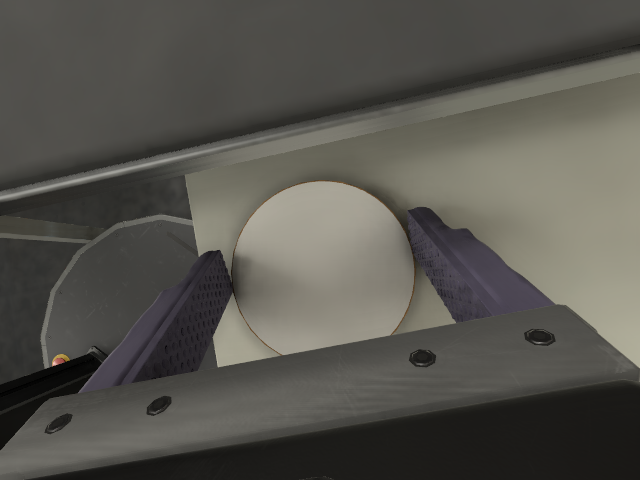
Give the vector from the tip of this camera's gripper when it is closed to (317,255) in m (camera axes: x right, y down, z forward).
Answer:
(0.000, 0.002, 0.001)

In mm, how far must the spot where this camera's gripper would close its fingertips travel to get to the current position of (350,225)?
22

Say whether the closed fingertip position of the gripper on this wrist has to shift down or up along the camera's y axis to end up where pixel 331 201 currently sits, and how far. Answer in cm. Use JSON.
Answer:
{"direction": "up", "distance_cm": 2.6}

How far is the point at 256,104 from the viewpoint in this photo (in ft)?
0.32

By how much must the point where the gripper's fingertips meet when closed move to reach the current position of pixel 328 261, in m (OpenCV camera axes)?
(0.006, 0.005, 0.000)

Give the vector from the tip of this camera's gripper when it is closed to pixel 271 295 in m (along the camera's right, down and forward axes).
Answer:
(-0.023, 0.023, 0.002)

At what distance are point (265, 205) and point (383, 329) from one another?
87mm

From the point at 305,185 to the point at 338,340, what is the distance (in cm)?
8.1

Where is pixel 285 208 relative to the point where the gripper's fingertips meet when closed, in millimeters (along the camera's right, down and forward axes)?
(-16, -22, 4)

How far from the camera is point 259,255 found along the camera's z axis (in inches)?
7.44

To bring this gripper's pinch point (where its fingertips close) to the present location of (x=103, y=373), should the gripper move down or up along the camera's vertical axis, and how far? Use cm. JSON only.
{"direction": "down", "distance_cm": 3.2}

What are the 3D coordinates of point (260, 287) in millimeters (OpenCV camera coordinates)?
(-31, 24, 188)

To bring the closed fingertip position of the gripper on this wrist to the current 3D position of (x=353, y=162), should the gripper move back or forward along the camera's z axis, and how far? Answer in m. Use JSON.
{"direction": "forward", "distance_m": 0.034}

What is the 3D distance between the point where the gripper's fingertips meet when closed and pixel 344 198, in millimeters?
31

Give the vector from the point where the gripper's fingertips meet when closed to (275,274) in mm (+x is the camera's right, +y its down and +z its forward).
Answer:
(-21, 12, 2)

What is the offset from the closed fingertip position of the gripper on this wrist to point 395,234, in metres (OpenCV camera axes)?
(0.040, -0.009, -0.002)

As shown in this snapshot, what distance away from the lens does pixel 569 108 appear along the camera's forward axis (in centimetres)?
21.0

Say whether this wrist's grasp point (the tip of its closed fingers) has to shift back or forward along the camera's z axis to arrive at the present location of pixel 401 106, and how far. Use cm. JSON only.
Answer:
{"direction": "back", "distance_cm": 8.1}

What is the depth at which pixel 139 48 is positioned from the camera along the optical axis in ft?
0.33

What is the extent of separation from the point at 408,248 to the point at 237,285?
89 mm
